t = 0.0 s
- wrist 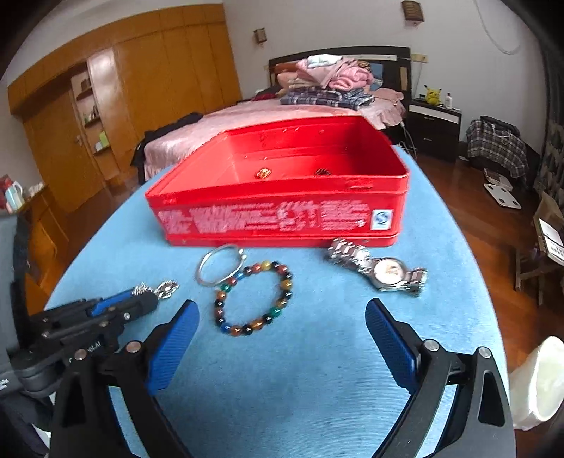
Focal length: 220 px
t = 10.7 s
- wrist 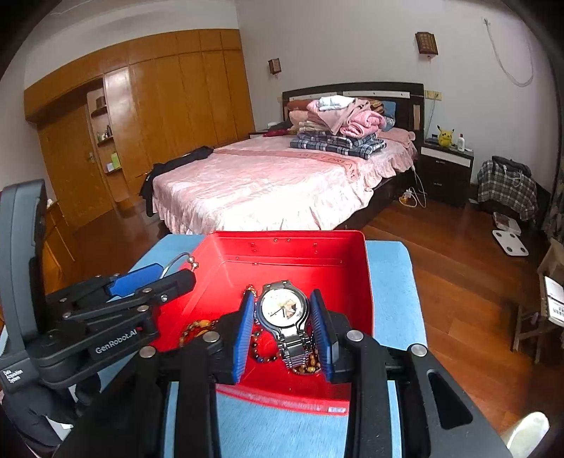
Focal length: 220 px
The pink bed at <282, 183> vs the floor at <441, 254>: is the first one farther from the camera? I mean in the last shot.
no
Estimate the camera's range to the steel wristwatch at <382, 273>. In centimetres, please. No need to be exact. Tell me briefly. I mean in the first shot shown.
It's roughly 15 cm from the lens.
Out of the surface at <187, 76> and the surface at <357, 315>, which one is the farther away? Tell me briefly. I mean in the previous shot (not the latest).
The more distant is the surface at <187, 76>.
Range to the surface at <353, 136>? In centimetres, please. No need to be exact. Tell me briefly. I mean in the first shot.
Estimated at 31 cm.
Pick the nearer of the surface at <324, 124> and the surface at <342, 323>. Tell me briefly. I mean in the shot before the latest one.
The nearer one is the surface at <342, 323>.
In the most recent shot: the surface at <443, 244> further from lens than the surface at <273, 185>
yes
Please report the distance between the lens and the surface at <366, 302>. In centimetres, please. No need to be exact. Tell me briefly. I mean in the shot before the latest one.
The camera is 14 cm from the surface at <366, 302>.
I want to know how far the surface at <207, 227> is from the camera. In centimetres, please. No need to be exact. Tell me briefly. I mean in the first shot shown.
Its depth is about 19 cm.
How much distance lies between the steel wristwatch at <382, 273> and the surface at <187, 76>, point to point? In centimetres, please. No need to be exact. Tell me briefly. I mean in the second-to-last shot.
362 cm
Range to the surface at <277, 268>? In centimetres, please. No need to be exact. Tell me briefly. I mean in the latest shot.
36 cm or so.
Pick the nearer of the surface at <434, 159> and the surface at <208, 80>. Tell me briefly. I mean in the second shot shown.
Pretty sure it's the surface at <434, 159>.
